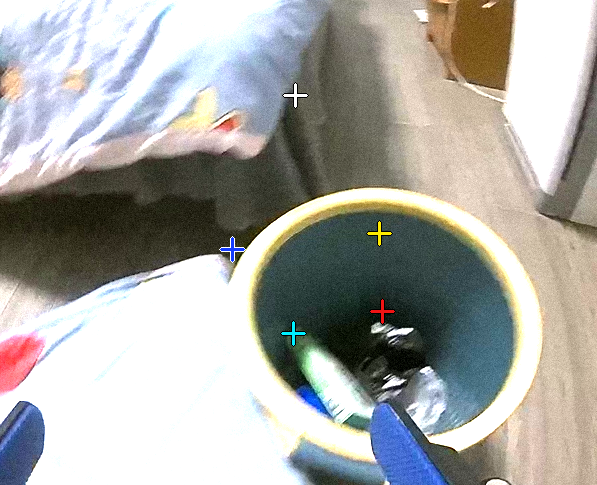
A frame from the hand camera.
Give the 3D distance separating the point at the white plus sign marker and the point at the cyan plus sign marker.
290 millimetres
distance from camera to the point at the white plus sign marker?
493 millimetres
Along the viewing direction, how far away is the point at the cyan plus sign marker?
435 millimetres
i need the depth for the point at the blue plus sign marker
715 millimetres
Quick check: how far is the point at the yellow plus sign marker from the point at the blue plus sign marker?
363 millimetres
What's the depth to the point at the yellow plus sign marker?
413 millimetres
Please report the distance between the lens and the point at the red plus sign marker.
468 millimetres
